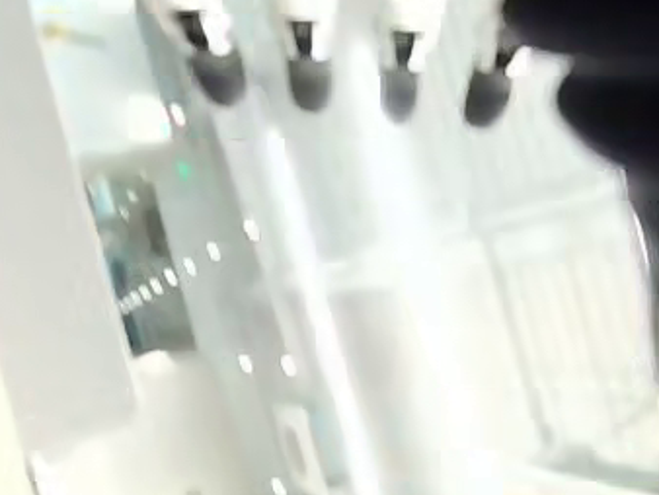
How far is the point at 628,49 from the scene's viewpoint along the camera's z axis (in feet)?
0.227

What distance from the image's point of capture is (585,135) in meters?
0.087

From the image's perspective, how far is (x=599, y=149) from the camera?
3.33 inches

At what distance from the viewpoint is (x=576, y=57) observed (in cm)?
7.6
